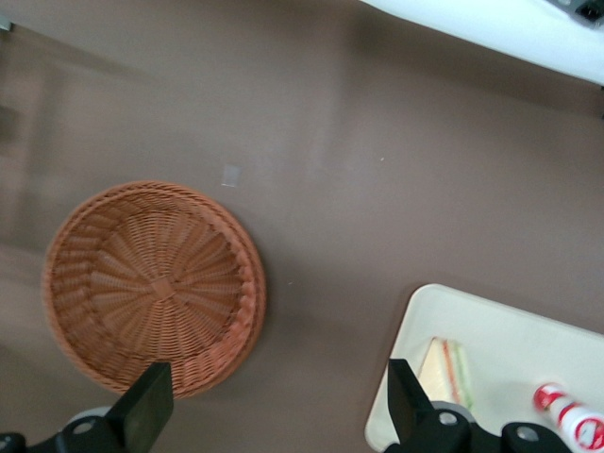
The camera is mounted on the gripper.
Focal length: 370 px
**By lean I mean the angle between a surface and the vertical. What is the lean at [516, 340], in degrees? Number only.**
90

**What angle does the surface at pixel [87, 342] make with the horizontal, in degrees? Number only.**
62

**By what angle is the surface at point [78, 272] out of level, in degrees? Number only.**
55

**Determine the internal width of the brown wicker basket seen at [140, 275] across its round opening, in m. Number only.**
0.27

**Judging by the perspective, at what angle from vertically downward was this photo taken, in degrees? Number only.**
3

